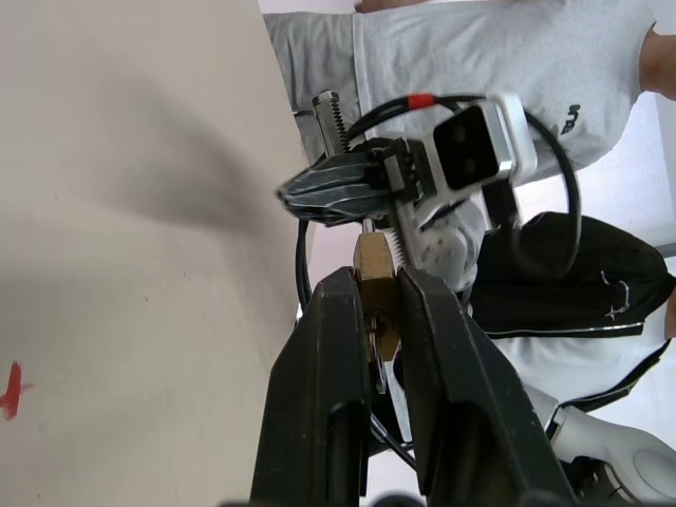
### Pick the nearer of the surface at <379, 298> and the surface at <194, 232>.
surface at <379, 298>

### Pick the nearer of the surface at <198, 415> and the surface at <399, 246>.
surface at <198, 415>

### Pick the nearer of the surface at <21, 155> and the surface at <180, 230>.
surface at <21, 155>

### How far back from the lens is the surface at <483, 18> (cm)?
79.4

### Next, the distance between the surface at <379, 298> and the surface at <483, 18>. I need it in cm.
87.7

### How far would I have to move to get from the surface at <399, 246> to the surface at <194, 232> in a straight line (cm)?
11.8

